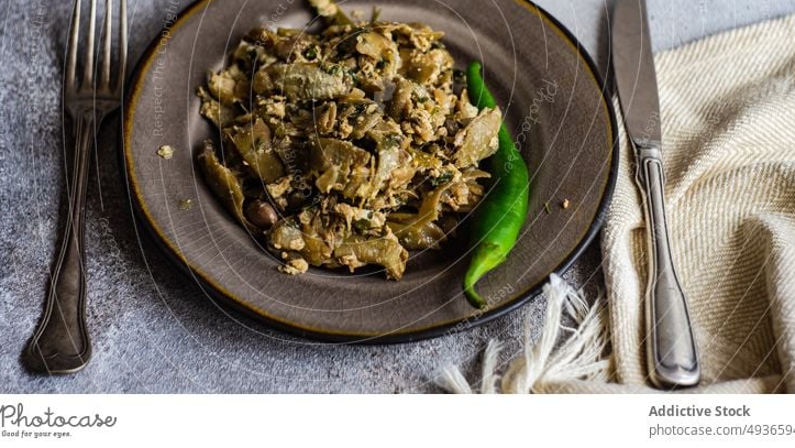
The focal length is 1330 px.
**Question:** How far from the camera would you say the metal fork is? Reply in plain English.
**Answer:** Around 603 mm.

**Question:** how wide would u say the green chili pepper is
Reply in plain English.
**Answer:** I'd put it at 18 mm.

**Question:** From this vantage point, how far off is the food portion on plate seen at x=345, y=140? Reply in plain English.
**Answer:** It's about 560 mm away.

